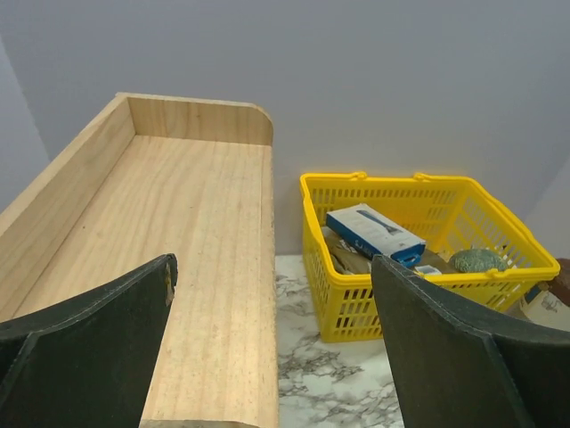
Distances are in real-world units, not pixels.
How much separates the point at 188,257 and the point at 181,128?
22.3cm

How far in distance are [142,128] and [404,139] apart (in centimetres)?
56.2

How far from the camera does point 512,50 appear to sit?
0.691 metres

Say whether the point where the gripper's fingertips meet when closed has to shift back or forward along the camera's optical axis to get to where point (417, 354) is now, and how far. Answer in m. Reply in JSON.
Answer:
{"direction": "back", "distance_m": 0.052}

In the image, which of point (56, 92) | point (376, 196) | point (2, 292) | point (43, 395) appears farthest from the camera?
point (376, 196)

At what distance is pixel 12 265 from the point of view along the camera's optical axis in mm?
249

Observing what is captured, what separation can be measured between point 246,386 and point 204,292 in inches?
3.26

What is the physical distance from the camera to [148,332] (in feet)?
0.398

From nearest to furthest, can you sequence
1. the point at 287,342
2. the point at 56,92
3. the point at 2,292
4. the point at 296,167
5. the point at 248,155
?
the point at 2,292, the point at 248,155, the point at 56,92, the point at 287,342, the point at 296,167

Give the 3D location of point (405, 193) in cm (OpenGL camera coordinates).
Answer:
(28.9, 6.1, -85.0)

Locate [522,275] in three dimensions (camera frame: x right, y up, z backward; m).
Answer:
(0.418, -0.101, -0.614)

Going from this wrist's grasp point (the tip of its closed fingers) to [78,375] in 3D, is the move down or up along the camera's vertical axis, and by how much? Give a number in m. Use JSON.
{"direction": "down", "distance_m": 0.019}

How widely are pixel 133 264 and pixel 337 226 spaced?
535 millimetres

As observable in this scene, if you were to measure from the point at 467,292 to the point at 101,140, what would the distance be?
64.3cm

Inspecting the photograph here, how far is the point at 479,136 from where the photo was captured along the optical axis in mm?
809

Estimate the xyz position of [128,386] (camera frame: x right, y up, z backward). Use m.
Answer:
(-0.049, -0.052, -0.106)

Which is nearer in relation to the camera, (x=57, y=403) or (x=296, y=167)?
(x=57, y=403)

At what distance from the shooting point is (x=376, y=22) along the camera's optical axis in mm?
617

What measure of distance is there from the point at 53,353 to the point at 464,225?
0.938 meters

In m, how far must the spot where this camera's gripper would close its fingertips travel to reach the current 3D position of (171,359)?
0.132

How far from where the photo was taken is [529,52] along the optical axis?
69.9 cm

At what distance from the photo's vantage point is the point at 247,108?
0.446 m

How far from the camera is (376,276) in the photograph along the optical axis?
14.3cm

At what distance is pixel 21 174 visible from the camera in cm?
55.7

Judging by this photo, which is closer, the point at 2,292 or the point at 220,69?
the point at 2,292

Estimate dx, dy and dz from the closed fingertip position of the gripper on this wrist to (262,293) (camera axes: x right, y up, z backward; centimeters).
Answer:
(-1.4, -4.2, -13.3)

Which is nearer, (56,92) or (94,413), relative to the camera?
(94,413)
